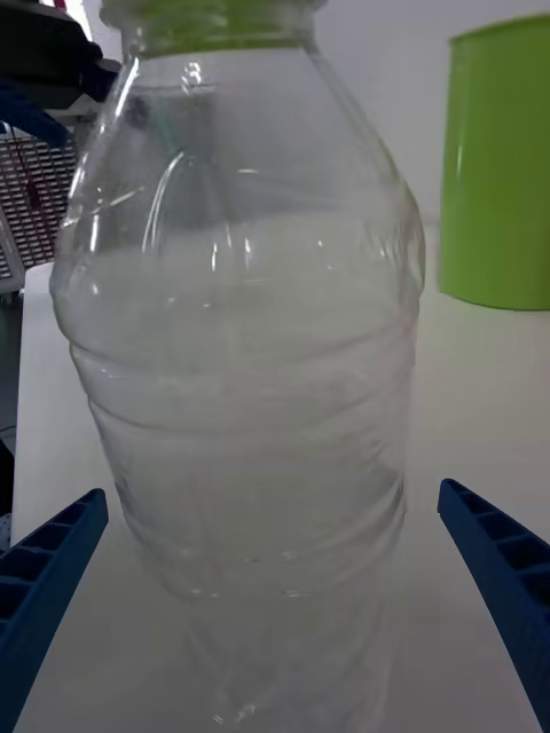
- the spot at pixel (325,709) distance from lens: 14.8 cm
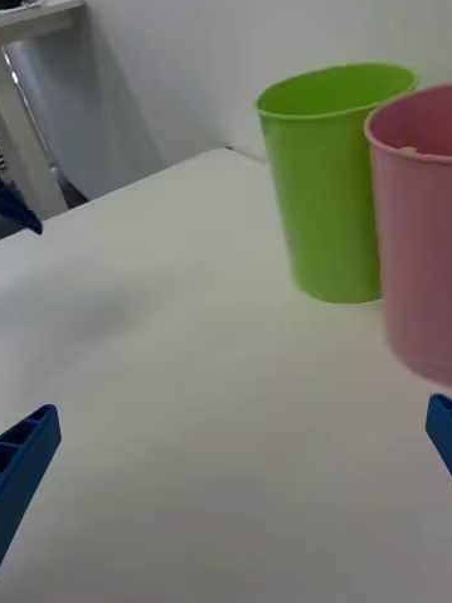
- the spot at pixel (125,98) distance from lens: 142.6 cm
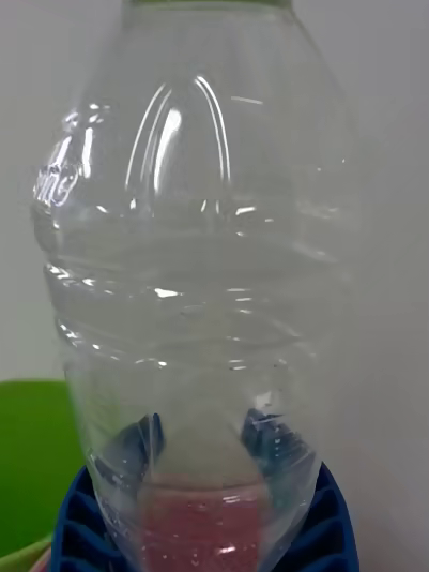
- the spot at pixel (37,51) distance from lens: 40.6 cm
